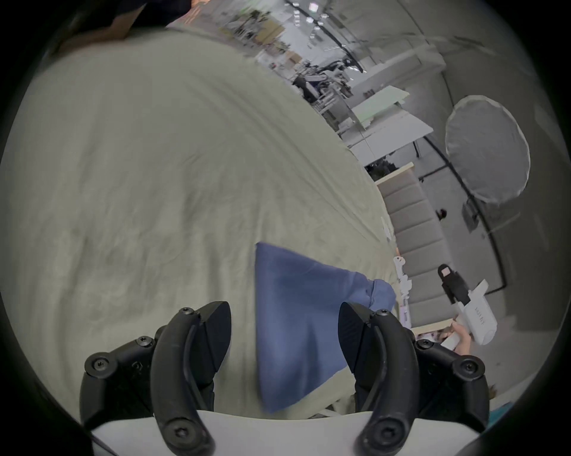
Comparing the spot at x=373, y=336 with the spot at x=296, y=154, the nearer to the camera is the spot at x=373, y=336.
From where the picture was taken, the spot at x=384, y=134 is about 259 cm away.
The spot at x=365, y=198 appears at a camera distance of 70 cm.
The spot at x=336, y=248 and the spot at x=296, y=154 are 21 cm apart.
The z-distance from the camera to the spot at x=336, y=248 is 30 cm.
